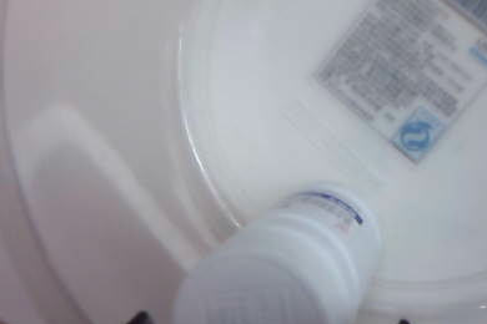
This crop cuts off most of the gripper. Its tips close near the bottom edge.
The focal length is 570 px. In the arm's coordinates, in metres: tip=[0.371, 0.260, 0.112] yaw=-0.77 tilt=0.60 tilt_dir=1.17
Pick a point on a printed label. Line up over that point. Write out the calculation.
Printed label: at (438, 44)
Where the gripper would land: (295, 293)
Offset right in the image ~ 0.022 m
Offset up in the image ~ 0.053 m
Image right, in the arm's axes = (cos(yaw), sin(yaw)) = (cos(-0.77), sin(-0.77)) = (0.718, -0.696)
Image up, in the arm's axes = (-sin(yaw), cos(yaw)) = (0.696, 0.718)
Move = offset right * image right + offset up * image up = 0.022 * (0.718, -0.696) + 0.053 * (0.696, 0.718) = (0.053, 0.023) m
New position = tip + move = (0.371, 0.260) + (0.053, 0.023) = (0.424, 0.283) m
Length of the move = sqrt(0.053**2 + 0.023**2) = 0.058 m
Already lined up (within 0.02 m)? 0.058 >= 0.02, so no
